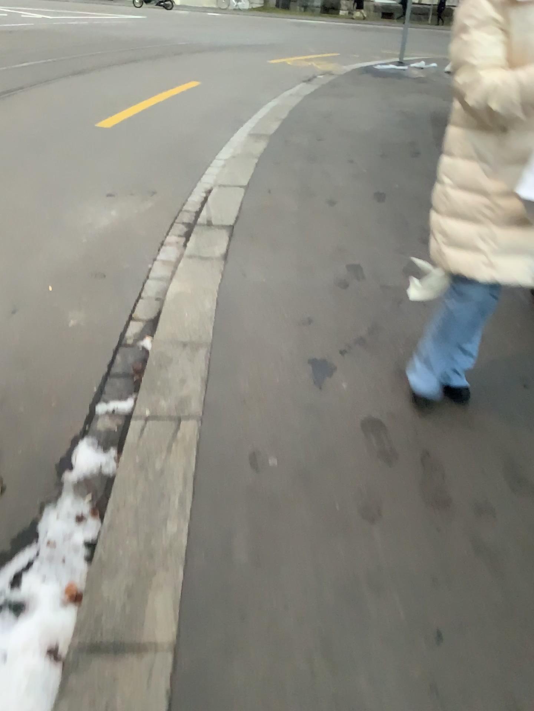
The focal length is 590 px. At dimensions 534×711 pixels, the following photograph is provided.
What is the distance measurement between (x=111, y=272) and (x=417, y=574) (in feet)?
7.47

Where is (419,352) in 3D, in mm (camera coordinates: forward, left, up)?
(2014, -529, -17)

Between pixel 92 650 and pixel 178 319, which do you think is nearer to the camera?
pixel 92 650

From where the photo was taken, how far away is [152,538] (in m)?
1.60

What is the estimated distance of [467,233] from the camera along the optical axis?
1663 mm

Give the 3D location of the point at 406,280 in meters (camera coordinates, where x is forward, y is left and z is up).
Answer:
(3.00, -0.72, 0.34)

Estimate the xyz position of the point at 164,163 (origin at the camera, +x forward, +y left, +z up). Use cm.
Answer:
(488, 85, 153)

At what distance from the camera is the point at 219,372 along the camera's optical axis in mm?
2260

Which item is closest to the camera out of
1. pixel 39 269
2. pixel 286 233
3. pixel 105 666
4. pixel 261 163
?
pixel 105 666

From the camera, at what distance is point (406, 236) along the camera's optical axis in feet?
11.8

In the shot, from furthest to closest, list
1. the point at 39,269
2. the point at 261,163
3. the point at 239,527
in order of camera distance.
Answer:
the point at 261,163
the point at 39,269
the point at 239,527

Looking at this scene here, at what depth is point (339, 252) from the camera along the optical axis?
3344 millimetres

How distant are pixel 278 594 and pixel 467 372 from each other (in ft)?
4.15

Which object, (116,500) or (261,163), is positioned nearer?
(116,500)

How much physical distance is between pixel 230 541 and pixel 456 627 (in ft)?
1.96

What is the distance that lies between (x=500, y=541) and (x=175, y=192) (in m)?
3.45

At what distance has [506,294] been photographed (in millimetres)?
2502

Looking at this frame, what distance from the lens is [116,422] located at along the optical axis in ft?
7.02

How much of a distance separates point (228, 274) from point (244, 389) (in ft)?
3.39

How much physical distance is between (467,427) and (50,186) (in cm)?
349

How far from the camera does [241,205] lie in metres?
4.06

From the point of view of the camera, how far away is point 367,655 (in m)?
1.34

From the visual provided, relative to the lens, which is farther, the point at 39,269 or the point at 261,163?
the point at 261,163
